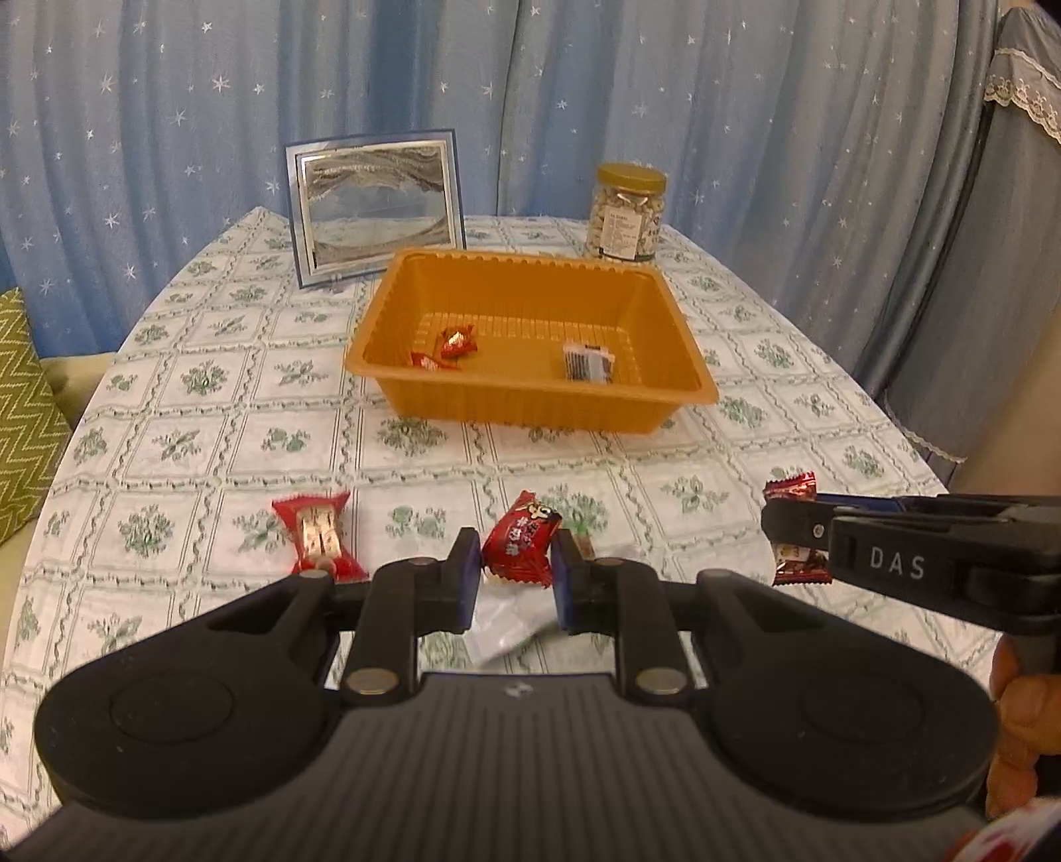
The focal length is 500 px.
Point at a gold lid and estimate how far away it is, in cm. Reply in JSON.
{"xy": [631, 178], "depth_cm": 56.6}
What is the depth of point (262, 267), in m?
0.570
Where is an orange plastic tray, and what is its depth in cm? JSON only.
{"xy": [524, 304], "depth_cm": 49.9}
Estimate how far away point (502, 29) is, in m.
0.589
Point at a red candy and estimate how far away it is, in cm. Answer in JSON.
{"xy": [517, 543], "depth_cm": 14.7}
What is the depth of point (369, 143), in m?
0.498
